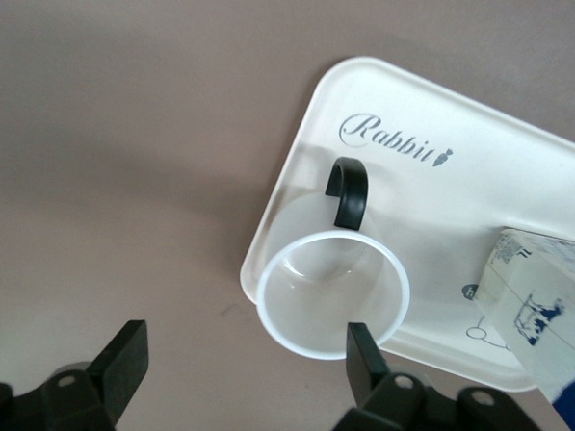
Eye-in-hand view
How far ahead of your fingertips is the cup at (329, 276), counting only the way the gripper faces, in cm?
15.5 centimeters
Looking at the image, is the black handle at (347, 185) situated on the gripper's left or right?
Right
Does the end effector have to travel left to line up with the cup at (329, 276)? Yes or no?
No
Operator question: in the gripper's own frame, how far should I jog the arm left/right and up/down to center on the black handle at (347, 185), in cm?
5.6 centimeters to the right; 6.8 centimeters up
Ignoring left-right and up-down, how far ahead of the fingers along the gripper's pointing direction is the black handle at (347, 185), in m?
0.065 meters
